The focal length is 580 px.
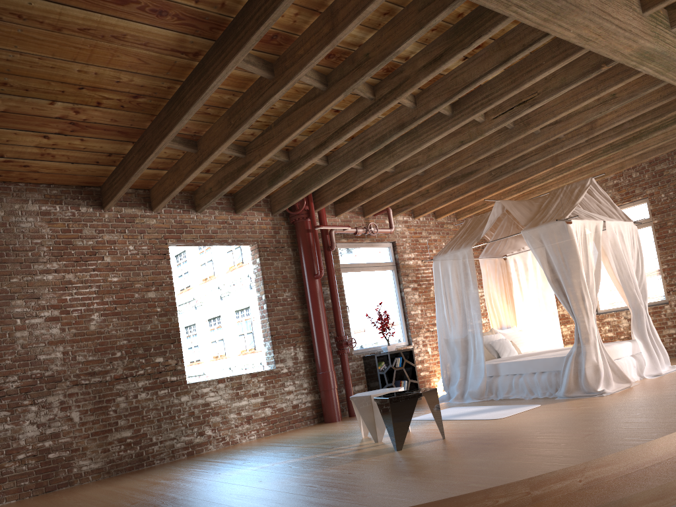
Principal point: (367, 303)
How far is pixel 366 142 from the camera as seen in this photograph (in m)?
6.83

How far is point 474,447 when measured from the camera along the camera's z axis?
4923mm

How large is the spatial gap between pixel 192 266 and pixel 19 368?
29250 millimetres

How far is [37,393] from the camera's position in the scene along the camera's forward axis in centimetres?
622

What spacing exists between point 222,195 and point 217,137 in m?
1.41

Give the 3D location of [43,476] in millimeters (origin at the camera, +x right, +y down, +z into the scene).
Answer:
(-3400, 1822, 6129)

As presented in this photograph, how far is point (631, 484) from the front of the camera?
12.3ft

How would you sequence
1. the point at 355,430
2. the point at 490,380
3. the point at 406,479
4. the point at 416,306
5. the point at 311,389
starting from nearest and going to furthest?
the point at 406,479 → the point at 355,430 → the point at 490,380 → the point at 311,389 → the point at 416,306

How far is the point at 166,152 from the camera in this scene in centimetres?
637

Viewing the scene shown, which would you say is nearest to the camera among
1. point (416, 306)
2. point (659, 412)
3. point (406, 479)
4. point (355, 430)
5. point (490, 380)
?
point (406, 479)

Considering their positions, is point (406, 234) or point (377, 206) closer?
point (377, 206)

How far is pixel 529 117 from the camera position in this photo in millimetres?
7155

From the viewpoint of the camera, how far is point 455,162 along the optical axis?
26.5 feet

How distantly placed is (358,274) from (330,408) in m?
2.33

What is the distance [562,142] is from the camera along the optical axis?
26.6ft

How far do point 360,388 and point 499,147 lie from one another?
4068 millimetres

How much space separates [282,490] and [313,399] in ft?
13.1

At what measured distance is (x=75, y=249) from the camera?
6683 mm

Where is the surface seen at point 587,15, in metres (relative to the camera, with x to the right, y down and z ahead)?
(1.61, -2.12, 4.27)

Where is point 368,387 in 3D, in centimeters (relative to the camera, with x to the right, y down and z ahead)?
(3, 131, 908)

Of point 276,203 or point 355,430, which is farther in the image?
point 276,203

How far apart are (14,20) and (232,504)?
12.0 feet

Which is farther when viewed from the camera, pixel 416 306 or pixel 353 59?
pixel 416 306
